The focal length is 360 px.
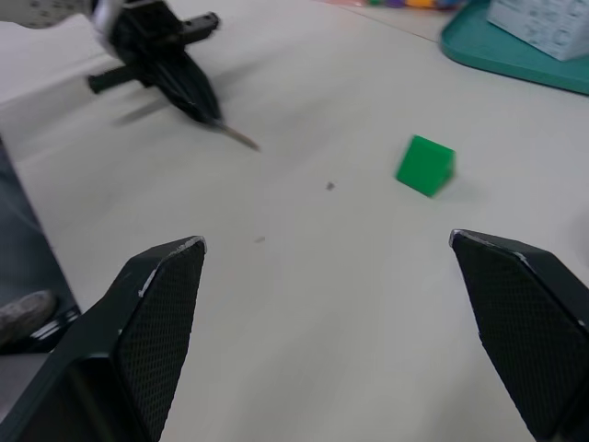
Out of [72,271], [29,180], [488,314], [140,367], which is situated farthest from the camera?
[29,180]

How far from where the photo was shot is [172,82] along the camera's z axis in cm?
28.7

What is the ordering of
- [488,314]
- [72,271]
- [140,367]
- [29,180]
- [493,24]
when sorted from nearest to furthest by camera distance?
1. [140,367]
2. [488,314]
3. [72,271]
4. [29,180]
5. [493,24]

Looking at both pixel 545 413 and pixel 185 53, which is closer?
pixel 545 413

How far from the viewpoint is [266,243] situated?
226 mm

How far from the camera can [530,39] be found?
1.157ft

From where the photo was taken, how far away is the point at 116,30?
10.82 inches

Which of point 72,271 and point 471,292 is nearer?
point 471,292

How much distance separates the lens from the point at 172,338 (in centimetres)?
7.7

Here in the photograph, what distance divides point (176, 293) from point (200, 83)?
0.256 m

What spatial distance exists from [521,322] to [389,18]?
46.2 cm

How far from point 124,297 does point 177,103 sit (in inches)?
10.38

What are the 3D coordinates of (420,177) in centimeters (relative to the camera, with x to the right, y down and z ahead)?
(8.2, -2.7, 23.5)

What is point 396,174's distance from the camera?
25.7cm

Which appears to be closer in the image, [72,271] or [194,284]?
[194,284]

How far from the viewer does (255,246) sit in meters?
0.225

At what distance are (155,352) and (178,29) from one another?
29.4cm

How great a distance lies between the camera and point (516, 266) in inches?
2.84

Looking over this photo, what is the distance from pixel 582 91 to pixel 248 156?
28.2cm

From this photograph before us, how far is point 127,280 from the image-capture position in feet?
0.227

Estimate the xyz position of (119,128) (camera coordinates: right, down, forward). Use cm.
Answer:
(-15.8, -8.1, 32.3)

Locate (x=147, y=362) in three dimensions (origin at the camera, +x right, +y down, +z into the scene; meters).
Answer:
(-0.027, 0.026, 0.065)
